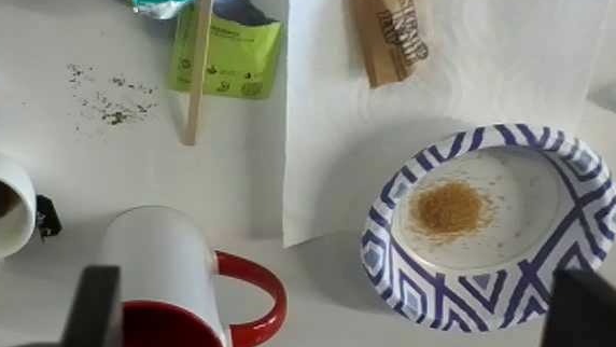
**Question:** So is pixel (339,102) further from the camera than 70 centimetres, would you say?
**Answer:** no

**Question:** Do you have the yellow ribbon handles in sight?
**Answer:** no

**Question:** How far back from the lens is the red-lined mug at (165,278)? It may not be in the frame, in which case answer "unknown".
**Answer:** Around 43.5 centimetres.

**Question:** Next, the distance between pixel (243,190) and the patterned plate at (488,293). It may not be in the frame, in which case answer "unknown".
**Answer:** It comes to 17.8 centimetres.

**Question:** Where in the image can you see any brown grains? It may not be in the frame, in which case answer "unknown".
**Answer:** (449,210)

